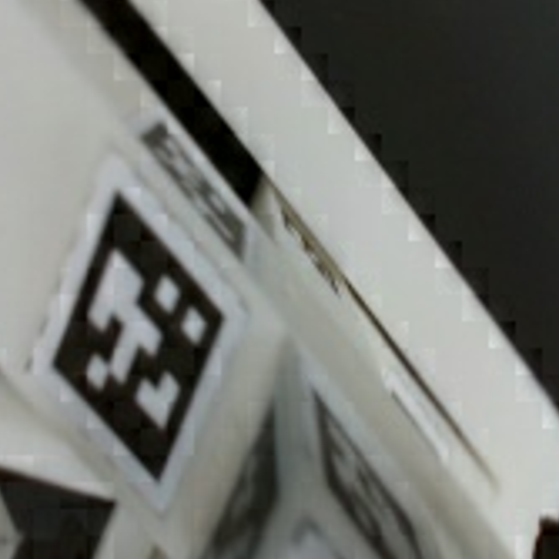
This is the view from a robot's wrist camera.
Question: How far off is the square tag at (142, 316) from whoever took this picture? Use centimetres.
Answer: 8.2 cm

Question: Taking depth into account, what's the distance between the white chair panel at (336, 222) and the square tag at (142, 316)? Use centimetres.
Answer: 8.3 cm

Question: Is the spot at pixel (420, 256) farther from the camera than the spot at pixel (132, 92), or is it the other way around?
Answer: The spot at pixel (420, 256)

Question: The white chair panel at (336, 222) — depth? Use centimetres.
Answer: 15.5 cm

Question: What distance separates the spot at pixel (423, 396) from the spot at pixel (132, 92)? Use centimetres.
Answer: 10.5 cm

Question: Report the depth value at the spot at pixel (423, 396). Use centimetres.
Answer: 16.2 cm

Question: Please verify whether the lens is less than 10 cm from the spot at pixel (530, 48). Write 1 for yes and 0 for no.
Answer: 0

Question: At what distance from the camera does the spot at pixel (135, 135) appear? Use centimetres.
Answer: 8.2 cm

